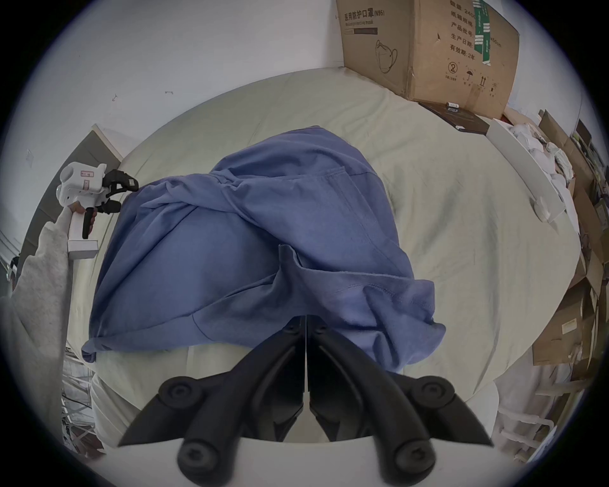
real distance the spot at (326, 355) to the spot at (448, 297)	0.148 metres
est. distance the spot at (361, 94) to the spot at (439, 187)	0.374 metres
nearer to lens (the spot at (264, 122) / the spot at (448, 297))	The spot at (448, 297)
